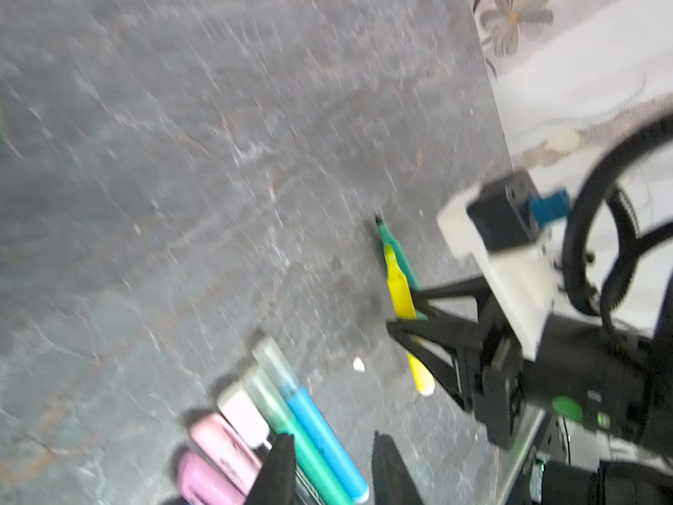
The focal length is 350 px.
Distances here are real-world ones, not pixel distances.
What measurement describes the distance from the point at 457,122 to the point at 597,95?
26.5 centimetres

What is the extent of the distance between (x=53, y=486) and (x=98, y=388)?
38 mm

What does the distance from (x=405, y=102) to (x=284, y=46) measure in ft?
0.500

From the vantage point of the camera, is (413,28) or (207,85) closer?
(207,85)

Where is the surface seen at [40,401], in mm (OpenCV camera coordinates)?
(-129, 60, 153)

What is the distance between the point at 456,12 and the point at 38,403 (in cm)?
58.1

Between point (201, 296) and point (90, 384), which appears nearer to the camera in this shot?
point (90, 384)

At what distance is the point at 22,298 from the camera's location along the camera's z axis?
0.152 m

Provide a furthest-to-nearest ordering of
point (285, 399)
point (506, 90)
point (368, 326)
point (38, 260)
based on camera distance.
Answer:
point (506, 90) → point (368, 326) → point (285, 399) → point (38, 260)

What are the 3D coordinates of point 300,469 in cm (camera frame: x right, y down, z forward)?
(-2.3, 12.8, 22.4)

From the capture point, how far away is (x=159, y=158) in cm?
19.8

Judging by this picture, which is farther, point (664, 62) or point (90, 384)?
point (664, 62)

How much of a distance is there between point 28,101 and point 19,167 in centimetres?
3.0

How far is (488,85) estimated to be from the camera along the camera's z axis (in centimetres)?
52.5

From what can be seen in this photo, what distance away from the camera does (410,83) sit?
38.3 cm

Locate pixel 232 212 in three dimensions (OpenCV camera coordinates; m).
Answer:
(-0.066, -0.024, 0.224)

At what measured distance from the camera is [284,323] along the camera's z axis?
0.785 ft

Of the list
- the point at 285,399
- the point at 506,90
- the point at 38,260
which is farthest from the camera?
the point at 506,90

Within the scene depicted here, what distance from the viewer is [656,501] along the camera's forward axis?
1.123ft

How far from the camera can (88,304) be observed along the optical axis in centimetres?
16.8

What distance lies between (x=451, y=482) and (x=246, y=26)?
1.336ft

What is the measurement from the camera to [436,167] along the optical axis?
39.8 cm

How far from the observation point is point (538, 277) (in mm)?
204
